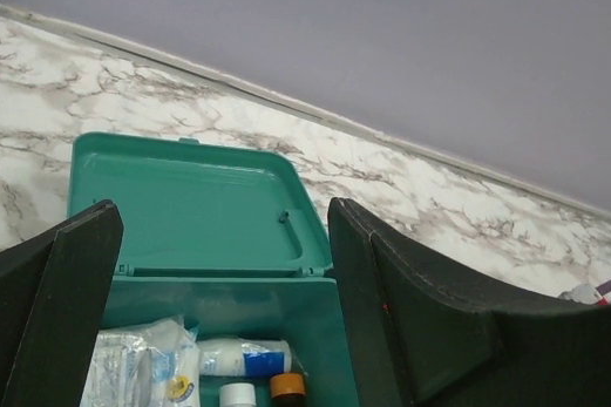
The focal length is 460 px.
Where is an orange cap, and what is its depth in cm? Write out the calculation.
Pixel: (290, 382)
Opposite edges: (270, 386), (302, 383)
Apparent size = √((302 − 270)² + (386 − 383)²) = 32 px
Physical size ≈ 2.8 cm
Distance from the camera = focal length × physical size ÷ apparent size = 460 × 2.8 ÷ 32 = 40.2 cm
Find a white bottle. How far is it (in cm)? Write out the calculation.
Pixel: (237, 397)
Opposite edges: (221, 405), (256, 405)
Apparent size = 256 − 221 = 35 px
Physical size ≈ 2.8 cm
Distance from the camera = focal length × physical size ÷ apparent size = 460 × 2.8 ÷ 35 = 36.8 cm
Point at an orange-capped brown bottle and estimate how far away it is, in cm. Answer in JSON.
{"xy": [292, 406], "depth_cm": 36.9}
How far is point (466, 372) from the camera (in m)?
0.060
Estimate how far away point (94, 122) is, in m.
0.537
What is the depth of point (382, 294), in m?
0.095
